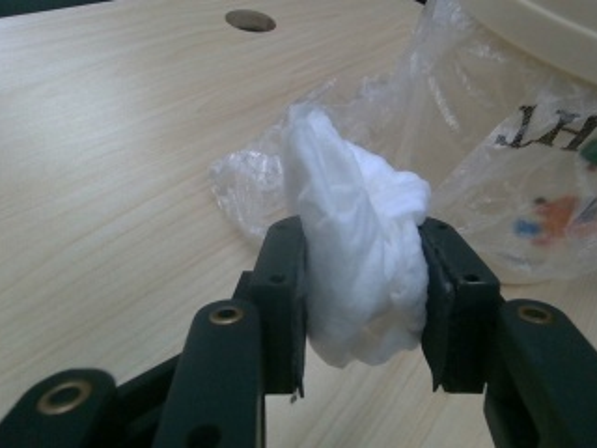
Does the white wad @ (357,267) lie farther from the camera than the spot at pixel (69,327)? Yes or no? no
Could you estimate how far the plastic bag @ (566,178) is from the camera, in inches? 6in
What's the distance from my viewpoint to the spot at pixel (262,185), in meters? 0.22m
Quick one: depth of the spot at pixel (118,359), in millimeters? 169mm
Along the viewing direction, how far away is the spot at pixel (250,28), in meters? 0.40m
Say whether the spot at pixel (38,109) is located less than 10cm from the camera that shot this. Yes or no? no
